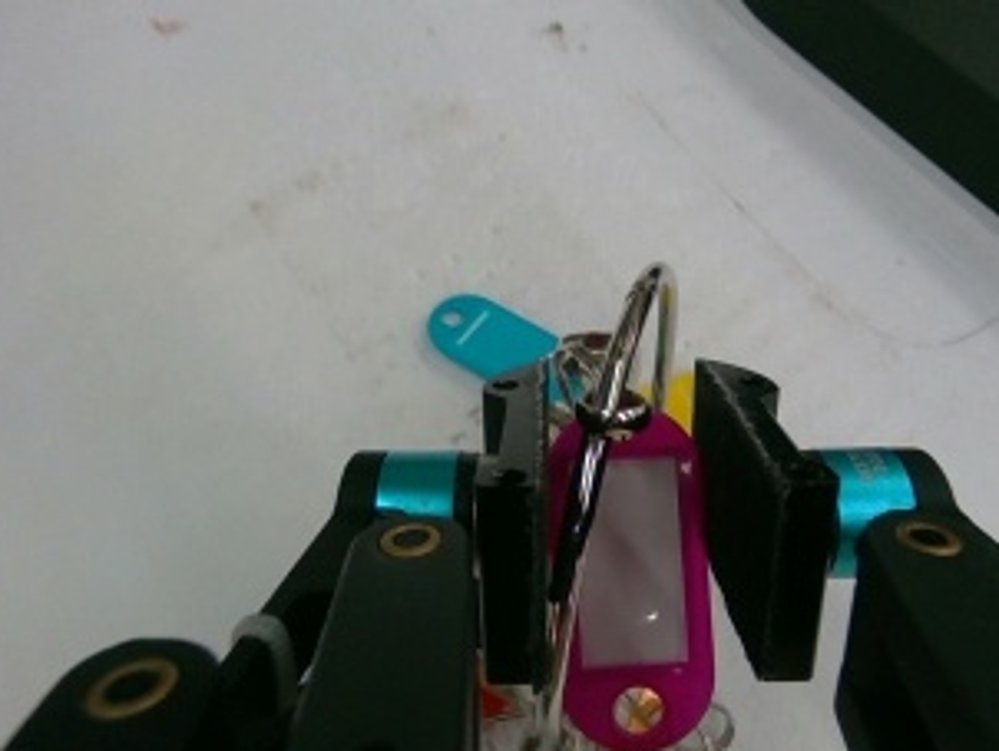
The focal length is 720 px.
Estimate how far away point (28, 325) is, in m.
0.20
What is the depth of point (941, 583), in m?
0.06
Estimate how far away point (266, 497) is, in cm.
18.2
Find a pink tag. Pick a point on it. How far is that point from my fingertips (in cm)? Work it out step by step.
Where the fingertips would meet: at (605, 438), depth ≈ 11.2 cm
Pink tag: at (640, 686), depth ≈ 9.5 cm
Ahead = object depth - fingertip depth = 9.5 - 11.2 = -1.7 cm
Right of the fingertips ≈ 0.3 cm
Down from the fingertips ≈ 3.2 cm
Distance = √(ahead² + right² + down²) = √((-1.7)² + 0.3² + 3.2²) = 3.6 cm
